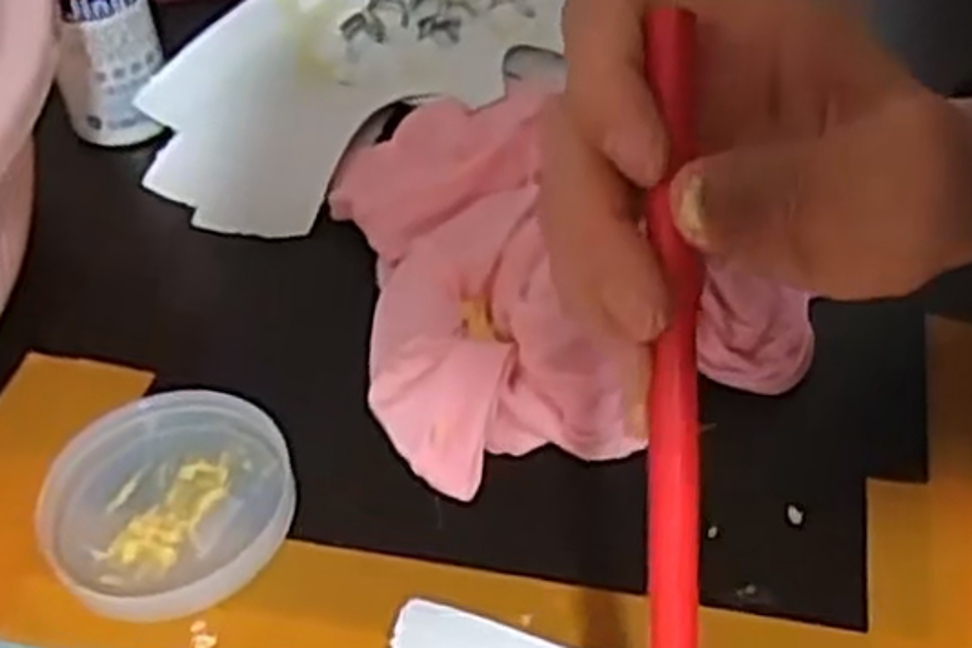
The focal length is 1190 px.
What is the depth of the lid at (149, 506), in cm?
33.6
